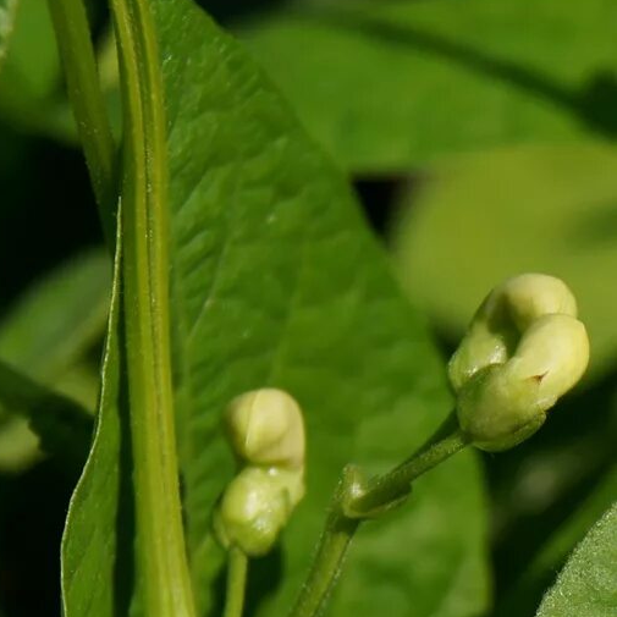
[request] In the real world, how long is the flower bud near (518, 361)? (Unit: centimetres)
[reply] 1.3
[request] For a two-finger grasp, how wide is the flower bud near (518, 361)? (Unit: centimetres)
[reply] 0.9
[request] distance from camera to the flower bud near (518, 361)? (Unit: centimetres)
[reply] 19.9
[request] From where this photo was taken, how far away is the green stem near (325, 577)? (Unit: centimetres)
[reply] 20.1
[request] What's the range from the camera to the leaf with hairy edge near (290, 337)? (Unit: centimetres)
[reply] 23.5
